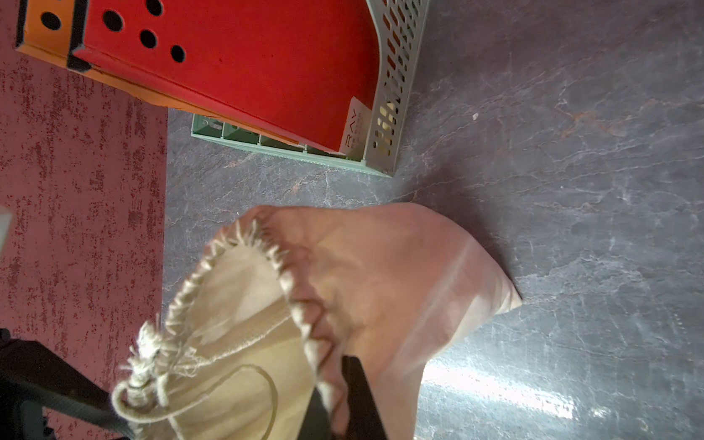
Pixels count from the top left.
<question>I'd like to know the distance between the spot at pixel (569, 349) and the spot at pixel (631, 274). Use centimeters.</question>
<answer>approximately 8.6 centimetres</answer>
<question>How far from the camera would you say the spot at pixel (102, 361) is? Use centimeters.</question>
<answer>approximately 59.3 centimetres</answer>
<question>The spot at pixel (120, 316): more than 40 centimetres from the lens or not? (yes/no)</question>
<answer>yes</answer>
<question>Depth reading at the spot at pixel (631, 274)? Use centimeters.</question>
<answer>approximately 27.2 centimetres</answer>
<question>does the camera sit more than 10 centimetres from the spot at pixel (614, 143)
(yes/no)</question>
<answer>yes</answer>
<question>From where this photo was taken, how far away is the spot at pixel (116, 304)? Use centimeters.</question>
<answer>approximately 61.0 centimetres</answer>
<question>Find the distance between the spot at pixel (569, 349) and the camera. Use centimeters.</question>
<answer>approximately 29.3 centimetres</answer>
<question>How far apart, point to point, are the spot at pixel (102, 361) and the spot at pixel (116, 304)? Use centimeters.</question>
<answer>approximately 11.3 centimetres</answer>
